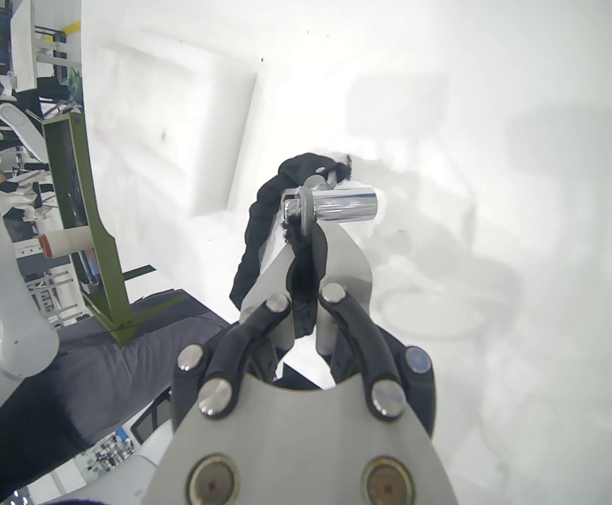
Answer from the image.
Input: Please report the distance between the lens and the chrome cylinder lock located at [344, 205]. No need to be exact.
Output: Around 133 millimetres.
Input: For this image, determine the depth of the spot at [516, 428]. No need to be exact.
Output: Around 183 millimetres.
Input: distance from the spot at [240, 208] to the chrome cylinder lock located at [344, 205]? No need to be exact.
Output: Around 179 millimetres.
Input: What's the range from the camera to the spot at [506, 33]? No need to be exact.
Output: Around 124 millimetres.
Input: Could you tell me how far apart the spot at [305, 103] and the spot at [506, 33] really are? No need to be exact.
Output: Around 145 millimetres.
